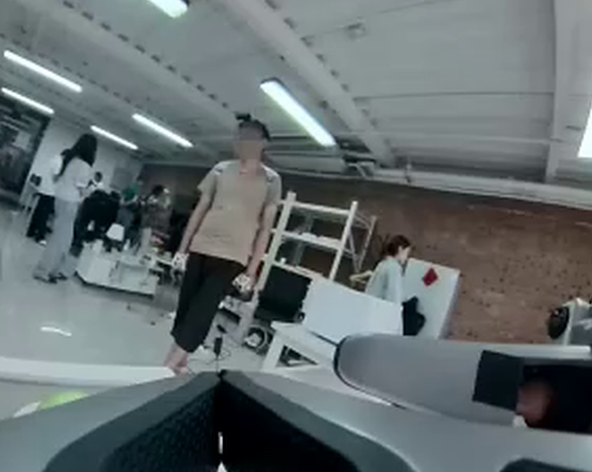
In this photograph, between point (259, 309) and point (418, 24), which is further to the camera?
point (259, 309)

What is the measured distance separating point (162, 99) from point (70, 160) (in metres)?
2.255

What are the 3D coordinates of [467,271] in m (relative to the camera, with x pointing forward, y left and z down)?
(3.480, -1.900, 0.404)

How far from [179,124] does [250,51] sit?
8.787 feet

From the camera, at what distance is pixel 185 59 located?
3.151m

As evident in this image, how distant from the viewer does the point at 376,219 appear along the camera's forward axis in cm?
418.6

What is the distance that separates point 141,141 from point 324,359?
5168mm

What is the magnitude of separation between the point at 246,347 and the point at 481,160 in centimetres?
339.9

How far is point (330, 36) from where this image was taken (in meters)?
2.353

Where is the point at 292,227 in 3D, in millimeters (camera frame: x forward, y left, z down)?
(4727, 41, -122)

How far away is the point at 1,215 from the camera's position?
3.891m

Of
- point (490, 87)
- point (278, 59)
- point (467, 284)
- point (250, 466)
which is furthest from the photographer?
point (467, 284)

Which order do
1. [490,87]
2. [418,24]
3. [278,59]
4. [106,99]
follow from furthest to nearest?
[106,99]
[278,59]
[490,87]
[418,24]

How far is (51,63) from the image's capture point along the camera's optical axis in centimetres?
339.5

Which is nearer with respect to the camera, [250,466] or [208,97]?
[250,466]

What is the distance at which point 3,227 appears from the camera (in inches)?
134.67

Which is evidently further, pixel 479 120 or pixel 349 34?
pixel 479 120

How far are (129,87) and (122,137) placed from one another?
3.522 ft

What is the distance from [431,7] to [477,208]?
2413 millimetres

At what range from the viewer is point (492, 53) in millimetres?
2030

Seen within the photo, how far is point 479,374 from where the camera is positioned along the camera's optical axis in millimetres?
119

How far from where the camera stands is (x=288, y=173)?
5156 mm

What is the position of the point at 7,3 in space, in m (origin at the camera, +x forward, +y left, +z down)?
(2.100, 3.153, -2.705)
